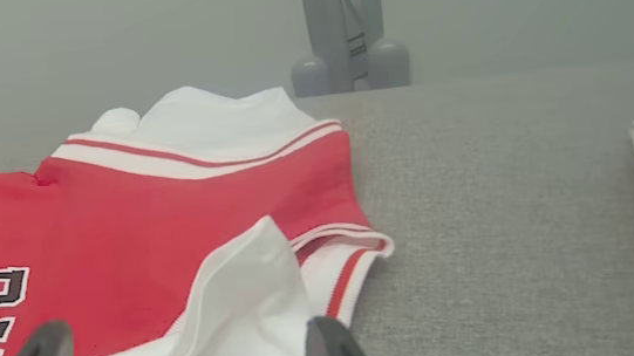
Say how far point (423, 198) is from point (114, 69). Measure in metres. Just the number.
=> 0.50
What distance separates point (279, 86) from the camera, in metres? Just the number.
=> 0.65
What's the z-distance of point (510, 66) from the camera, in metres? Just the number.
=> 0.63
How much more distant from the viewpoint is point (114, 69) than point (516, 184), in metres? Just the number.
=> 0.40
Along the viewing direction, how far away is point (384, 307), in metres? Just the number.
=> 0.20
Is the separation between point (189, 211) and the camera under 0.5 meters?
=> Yes.
